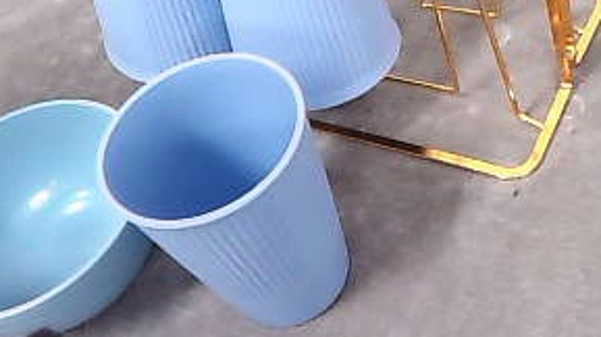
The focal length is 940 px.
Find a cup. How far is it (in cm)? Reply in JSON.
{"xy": [211, 165], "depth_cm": 39.8}
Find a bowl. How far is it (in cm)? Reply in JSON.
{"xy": [11, 240], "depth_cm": 46.4}
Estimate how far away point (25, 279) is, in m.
0.455
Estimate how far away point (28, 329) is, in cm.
40.5
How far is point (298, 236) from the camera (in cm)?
36.3
